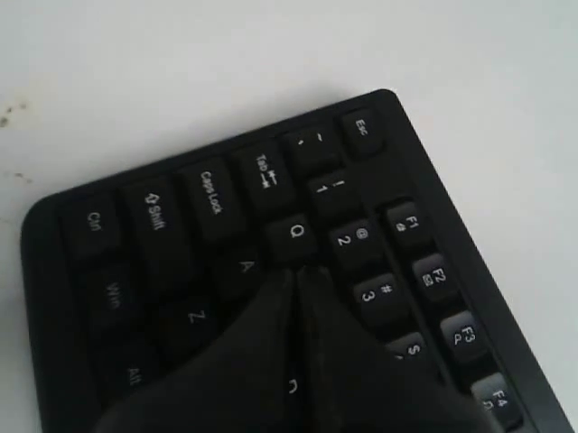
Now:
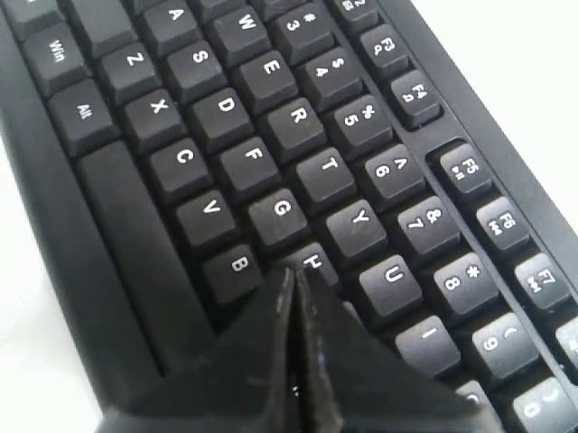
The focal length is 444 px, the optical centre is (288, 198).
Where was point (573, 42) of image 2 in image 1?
out of view
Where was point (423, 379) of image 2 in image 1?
on the gripper
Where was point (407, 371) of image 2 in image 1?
on the gripper
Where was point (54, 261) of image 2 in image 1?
out of view
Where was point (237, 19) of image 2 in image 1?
hidden
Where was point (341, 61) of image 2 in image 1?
[419, 349]
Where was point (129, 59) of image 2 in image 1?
[192, 315]
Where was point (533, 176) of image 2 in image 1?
out of view
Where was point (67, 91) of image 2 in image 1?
[119, 347]
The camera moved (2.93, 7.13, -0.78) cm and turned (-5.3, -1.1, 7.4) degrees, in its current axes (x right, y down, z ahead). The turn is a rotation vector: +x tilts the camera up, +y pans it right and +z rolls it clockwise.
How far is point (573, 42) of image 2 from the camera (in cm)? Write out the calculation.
In image 1: out of view, so can't triangulate
Depth ≈ 17.7 cm
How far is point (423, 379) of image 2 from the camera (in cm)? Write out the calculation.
In image 1: it moves with the camera, so can't triangulate
Depth ≈ 6.4 cm
